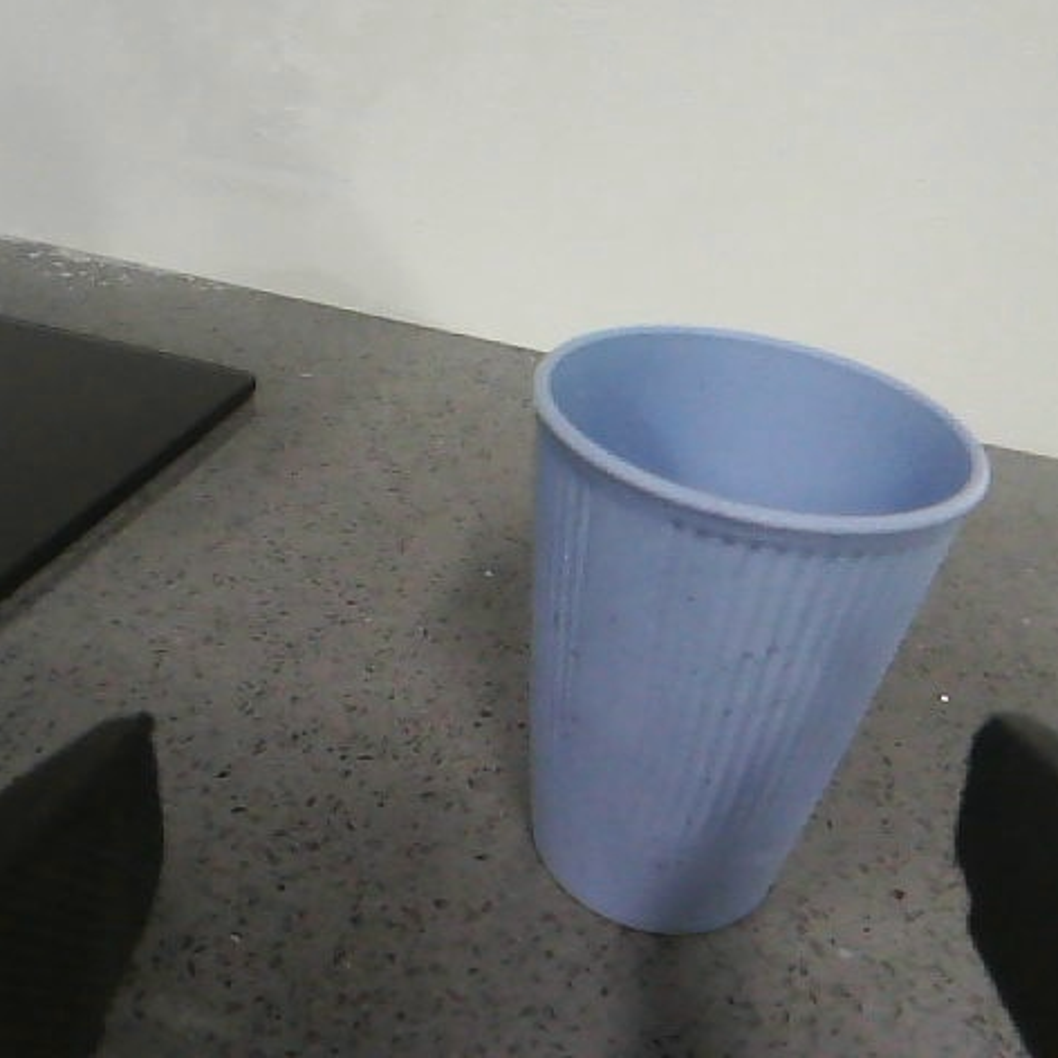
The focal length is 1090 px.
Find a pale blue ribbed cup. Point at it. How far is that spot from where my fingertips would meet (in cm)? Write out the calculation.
Where the fingertips would meet: at (586, 794), depth: about 11.7 cm
Pale blue ribbed cup: at (738, 633), depth: about 16.7 cm
Forward = object depth - fingertip depth = 16.7 - 11.7 = 5.0 cm
Right of the fingertips: about 2.3 cm
Down from the fingertips: about -1.1 cm
Distance = sqrt(forward^2 + right^2 + down^2) = sqrt(5.0^2 + 2.3^2 + (-1.1)^2) = 5.6 cm
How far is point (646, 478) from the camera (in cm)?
16.2
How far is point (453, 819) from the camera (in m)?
0.241
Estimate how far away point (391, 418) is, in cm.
41.0
